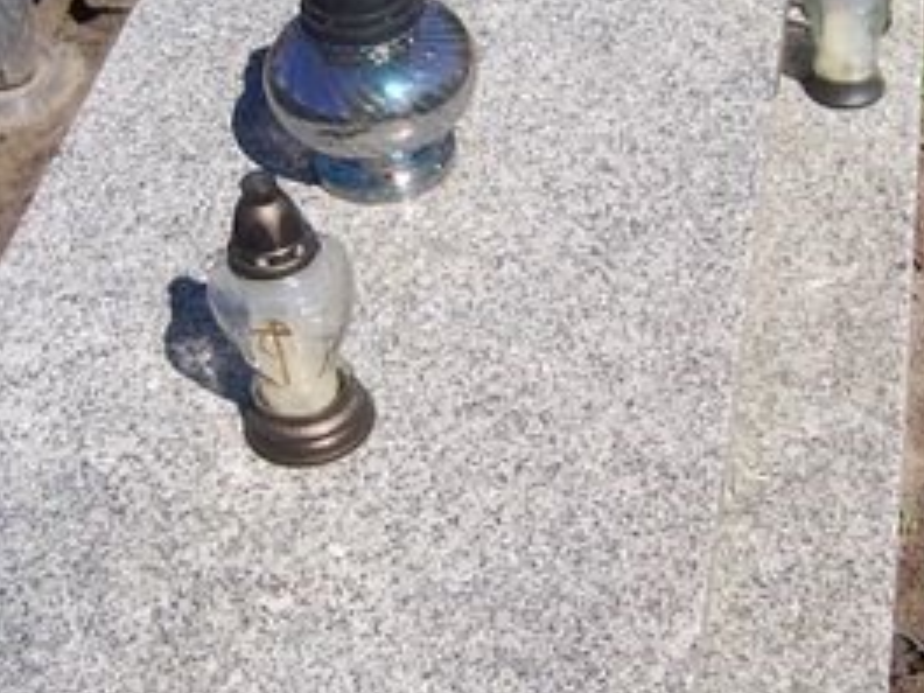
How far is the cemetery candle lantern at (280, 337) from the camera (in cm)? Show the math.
Endpoints: (249, 171), (328, 463)
True size: about 23.8 cm
Apparent size = sqrt((328 - 249)^2 + (463 - 171)^2) = 302 px
Focal length: about 2130 px
Depth = focal length * true size / apparent size = 2130 * 23.8 / 302 = 167.9 cm
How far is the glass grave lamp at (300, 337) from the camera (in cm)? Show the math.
Endpoints: (249, 171), (328, 463)
True size: about 23.8 cm
Apparent size = sqrt((328 - 249)^2 + (463 - 171)^2) = 302 px
Depth = focal length * true size / apparent size = 2130 * 23.8 / 302 = 167.9 cm
